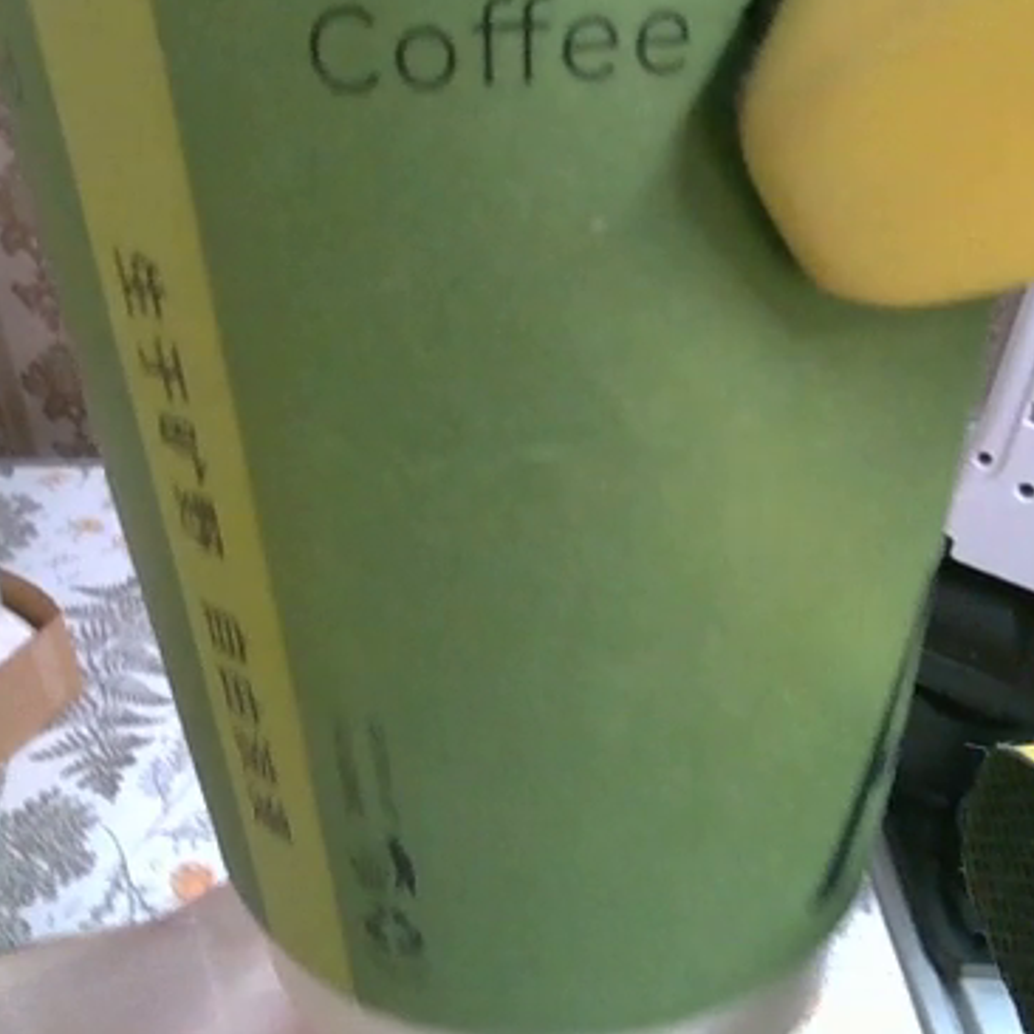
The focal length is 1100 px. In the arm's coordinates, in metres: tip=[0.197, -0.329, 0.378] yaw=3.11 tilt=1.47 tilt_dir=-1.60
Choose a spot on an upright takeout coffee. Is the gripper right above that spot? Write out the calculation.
Upright takeout coffee: at (484, 515)
Where the gripper would land: (429, 805)
Gap right in the picture ≈ 0.005 m
Gap up in the picture ≈ -0.007 m, after correcting for the viewing angle (in raw pixels, the point is above the landing spot)
Picture right, in the arm's axes = (cos(yaw), sin(yaw)) = (cos(3.11), sin(3.11)) = (-1.000, 0.032)
Picture up, in the arm's axes = (-sin(yaw), cos(yaw)) = (-0.032, -1.000)
Move = gap right * picture right + gap up * picture up = 0.005 * (-1.000, 0.032) + (-0.007) * (-0.032, -1.000) = (-0.005, 0.007) m
New position = tip + move = (0.197, -0.329) + (-0.005, 0.007) = (0.192, -0.322) m
Distance to move = sqrt((-0.005)^2 + 0.007^2) = 0.009 m
Lined up (within 0.02 m)? 0.009 < 0.02, so yes
